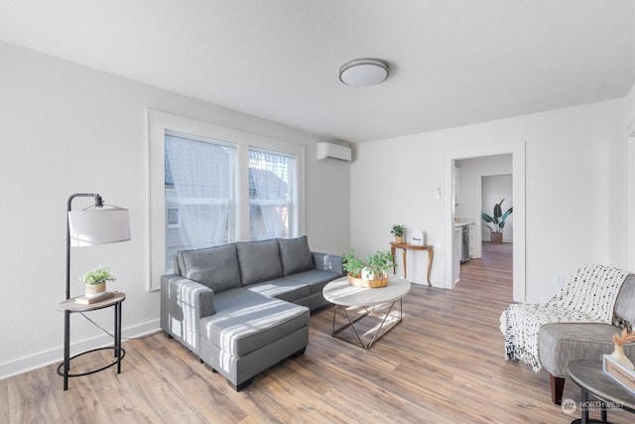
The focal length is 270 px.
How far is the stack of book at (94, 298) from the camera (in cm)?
203.8
